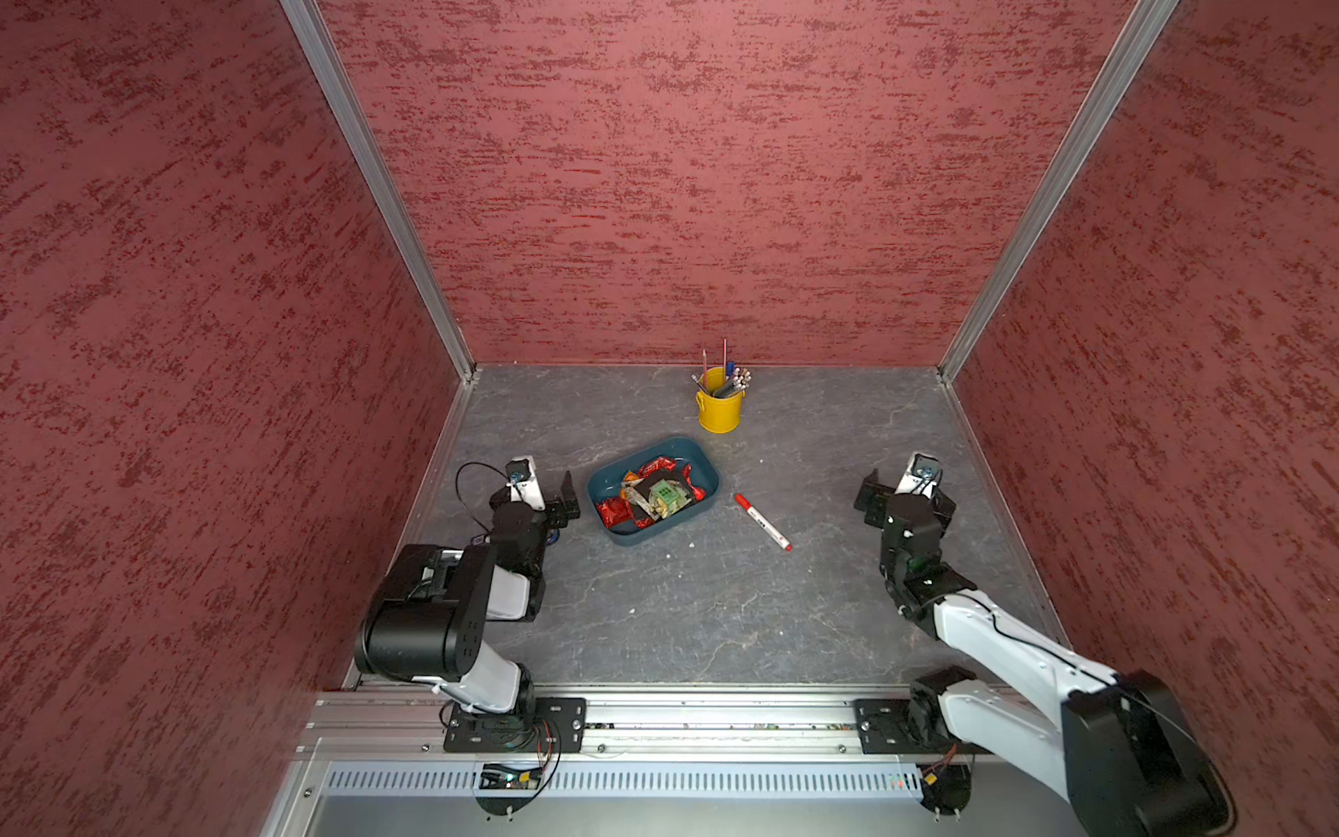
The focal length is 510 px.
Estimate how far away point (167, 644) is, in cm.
54.9
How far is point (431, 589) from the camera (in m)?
0.53
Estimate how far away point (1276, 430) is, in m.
0.58
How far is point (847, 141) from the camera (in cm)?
85.4
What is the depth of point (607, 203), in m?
0.94
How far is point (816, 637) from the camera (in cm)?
84.2
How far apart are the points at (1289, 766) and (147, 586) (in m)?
1.26
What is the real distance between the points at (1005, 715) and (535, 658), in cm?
65.5
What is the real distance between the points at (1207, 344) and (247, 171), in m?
1.25
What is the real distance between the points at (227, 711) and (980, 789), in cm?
100.0
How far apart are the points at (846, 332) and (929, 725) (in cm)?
80.8
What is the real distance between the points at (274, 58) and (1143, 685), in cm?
122.6
